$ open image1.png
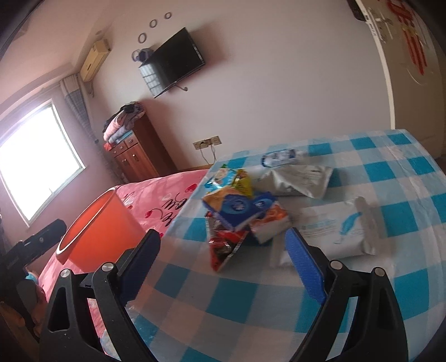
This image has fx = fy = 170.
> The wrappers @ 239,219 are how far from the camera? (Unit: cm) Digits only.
21.6
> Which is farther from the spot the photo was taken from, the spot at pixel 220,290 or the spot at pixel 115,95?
spot at pixel 115,95
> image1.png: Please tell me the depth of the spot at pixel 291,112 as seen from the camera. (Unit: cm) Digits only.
123.2
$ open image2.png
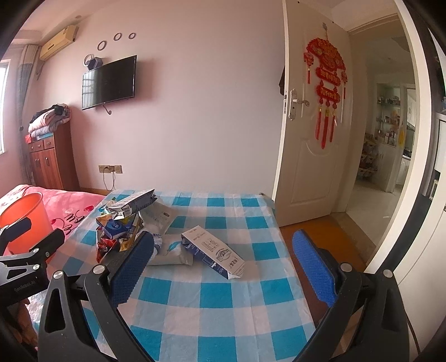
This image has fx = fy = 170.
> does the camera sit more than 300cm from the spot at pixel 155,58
no
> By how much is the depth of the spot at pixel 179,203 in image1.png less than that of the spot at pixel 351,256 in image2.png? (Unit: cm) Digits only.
38.5
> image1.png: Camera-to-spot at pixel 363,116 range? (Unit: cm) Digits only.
94.0
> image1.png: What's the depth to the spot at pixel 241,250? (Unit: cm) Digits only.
23.9
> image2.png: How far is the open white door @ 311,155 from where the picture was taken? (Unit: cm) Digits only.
118.3
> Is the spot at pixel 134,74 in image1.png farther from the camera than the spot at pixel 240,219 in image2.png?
yes
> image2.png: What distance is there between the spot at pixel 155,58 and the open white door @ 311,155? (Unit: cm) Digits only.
160.0
